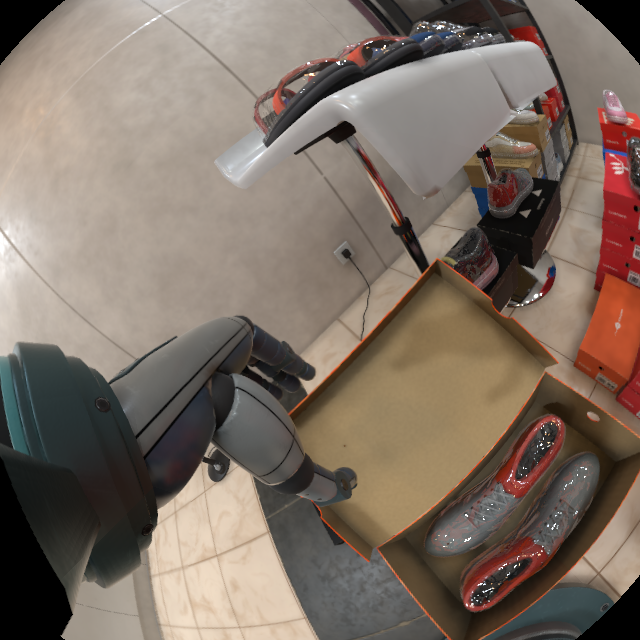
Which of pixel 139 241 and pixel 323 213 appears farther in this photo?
pixel 323 213

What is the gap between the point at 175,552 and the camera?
0.82 metres

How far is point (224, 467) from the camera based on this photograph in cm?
105.0

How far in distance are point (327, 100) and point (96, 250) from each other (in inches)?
41.92

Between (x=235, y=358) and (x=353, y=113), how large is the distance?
0.19 meters

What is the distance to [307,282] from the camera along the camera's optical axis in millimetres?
1135

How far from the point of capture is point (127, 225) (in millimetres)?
710

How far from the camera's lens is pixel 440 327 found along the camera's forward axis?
0.27 m

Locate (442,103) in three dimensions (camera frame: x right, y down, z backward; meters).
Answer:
(0.124, -0.220, -0.159)

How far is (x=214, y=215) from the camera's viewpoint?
850mm

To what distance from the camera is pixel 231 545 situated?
0.73 metres

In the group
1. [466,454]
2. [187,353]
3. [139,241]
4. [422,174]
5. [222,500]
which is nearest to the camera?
[187,353]

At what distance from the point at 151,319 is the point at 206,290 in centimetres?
28.9

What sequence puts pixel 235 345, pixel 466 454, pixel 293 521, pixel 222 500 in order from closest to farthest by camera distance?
pixel 235 345 → pixel 466 454 → pixel 293 521 → pixel 222 500

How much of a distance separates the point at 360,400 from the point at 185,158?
100.0 centimetres

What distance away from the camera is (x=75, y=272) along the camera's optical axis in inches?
26.11

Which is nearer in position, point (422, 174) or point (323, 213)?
point (422, 174)

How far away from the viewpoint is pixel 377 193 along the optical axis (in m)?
0.46

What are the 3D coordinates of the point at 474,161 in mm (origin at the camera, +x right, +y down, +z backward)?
(672, -689, -768)

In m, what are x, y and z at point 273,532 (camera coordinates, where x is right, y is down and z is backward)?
(-0.182, 0.831, -0.701)

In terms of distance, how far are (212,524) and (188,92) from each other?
1.95 metres

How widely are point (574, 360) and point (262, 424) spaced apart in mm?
879

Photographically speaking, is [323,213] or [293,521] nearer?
[293,521]
